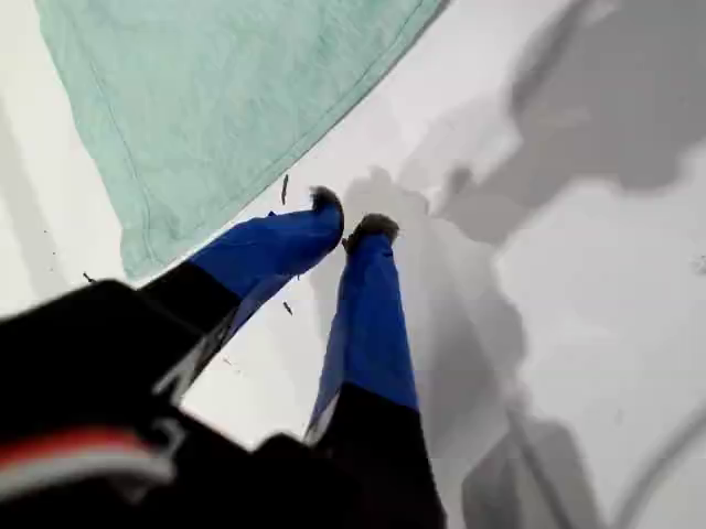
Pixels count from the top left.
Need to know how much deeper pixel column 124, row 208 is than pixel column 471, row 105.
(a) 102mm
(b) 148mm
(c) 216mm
(a)
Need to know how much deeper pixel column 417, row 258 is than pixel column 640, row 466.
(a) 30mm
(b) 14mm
(a)
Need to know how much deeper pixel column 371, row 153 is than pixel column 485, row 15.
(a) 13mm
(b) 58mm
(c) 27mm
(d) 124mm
(c)
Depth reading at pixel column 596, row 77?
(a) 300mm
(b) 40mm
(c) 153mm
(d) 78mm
(c)
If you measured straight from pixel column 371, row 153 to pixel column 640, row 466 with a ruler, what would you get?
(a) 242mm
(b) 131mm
(b)
